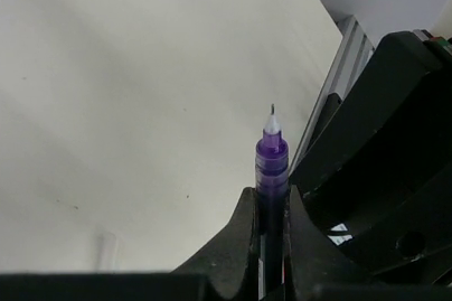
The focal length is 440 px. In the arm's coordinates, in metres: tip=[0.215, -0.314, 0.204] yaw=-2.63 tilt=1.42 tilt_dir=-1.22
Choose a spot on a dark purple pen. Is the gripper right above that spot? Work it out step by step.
Dark purple pen: pixel (271, 151)
Spot straight below the gripper: (37, 269)
Offset right in the image ≈ -0.025 m, ignoring height (the point only appears right of the landing spot because of the viewpoint)
Offset up in the image ≈ 0.001 m
Image right, in the arm's axes = (cos(yaw), sin(yaw)) = (cos(-2.63), sin(-2.63)) = (-0.872, -0.490)
Image up, in the arm's axes = (-sin(yaw), cos(yaw)) = (0.490, -0.872)
Move = offset right × image right + offset up × image up = -0.025 × (-0.872, -0.490) + 0.001 × (0.490, -0.872) = (0.022, 0.011) m
New position = tip + move = (0.215, -0.314) + (0.022, 0.011) = (0.237, -0.303) m
Distance to move = √(0.022² + 0.011²) = 0.025 m
Lined up (within 0.02 m)? 0.025 ≥ 0.02, so no
